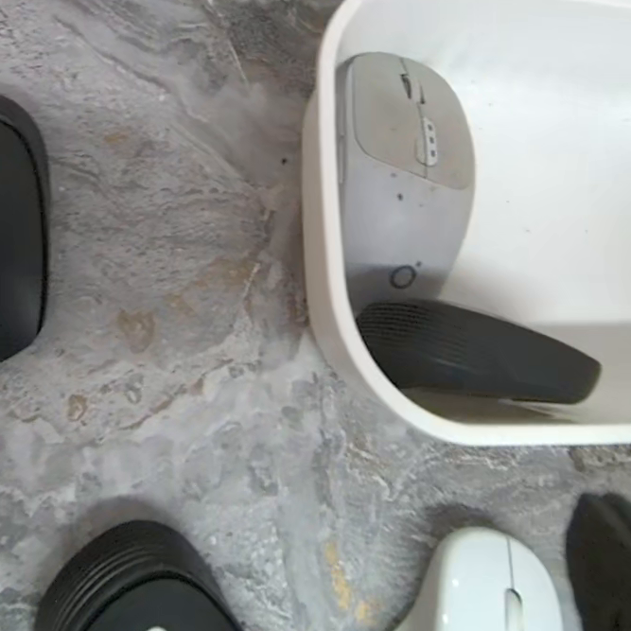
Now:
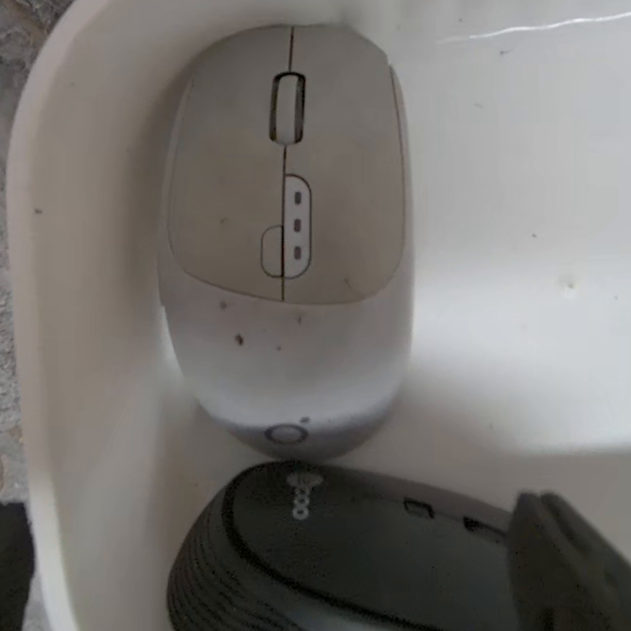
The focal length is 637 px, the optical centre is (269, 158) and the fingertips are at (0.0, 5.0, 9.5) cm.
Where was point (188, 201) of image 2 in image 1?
[370, 117]
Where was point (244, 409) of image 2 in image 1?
[388, 251]
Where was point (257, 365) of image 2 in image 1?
[406, 217]
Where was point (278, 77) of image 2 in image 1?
[401, 74]
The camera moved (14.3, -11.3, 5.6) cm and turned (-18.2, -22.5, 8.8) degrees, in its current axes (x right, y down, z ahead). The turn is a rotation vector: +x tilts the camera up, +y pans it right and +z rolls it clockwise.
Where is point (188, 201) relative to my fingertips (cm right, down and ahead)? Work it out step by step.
Same point in image 1: (370, 117)
Lens distortion: small
Corrected for the turn = (370, 117) rotated by (18.2, 22.5, -8.8) degrees = (656, -168)
Shift in x = 656 - 188 = 468 px
Pixels from centre = 656 - 269 = 387 px
Depth = (focal length * move right - pixels from centre * move ahead) / shift = (637 * 14.3 - 387 * 5.6) / 468 = (9109.1 - 2167.2) / 468 = 6941.9 / 468 = 14.8 cm
Right of the camera = (x - centre x) * depth / focal length = (188 - 269) * 14.8 / 637 = -1.9 cm
Down from the camera = (y - centre y) * depth / focal length = (201 - 158) * 14.8 / 637 = 1.0 cm
From the fingertips = (right, down, depth) - fingertips = (-1.9, 1.0, 14.8) - (0.0, 5.0, 9.5) = (-1.9, -4.0, 5.3) cm
Is that point where the fingertips would close? no
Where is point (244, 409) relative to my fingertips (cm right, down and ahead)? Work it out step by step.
Same point in image 1: (388, 251)
Lens distortion: small
Corrected for the turn = (388, 251) rotated by (18.2, 22.5, -8.8) degrees = (687, -2)
Shift in x = 687 - 244 = 443 px
Pixels from centre = 687 - 269 = 418 px
Depth = (focal length * move right - pixels from centre * move ahead) / shift = (637 * 14.3 - 418 * 5.6) / 443 = (9109.1 - 2340.8) / 443 = 6768.3 / 443 = 15.3 cm
Right of the camera: about -0.6 cm
Down from the camera: about 5.6 cm
From the fingertips = (right, down, depth) - fingertips = (-0.6, 5.6, 15.3) - (0.0, 5.0, 9.5) = (-0.6, 0.6, 5.8) cm
Is that point where the fingertips would close? no
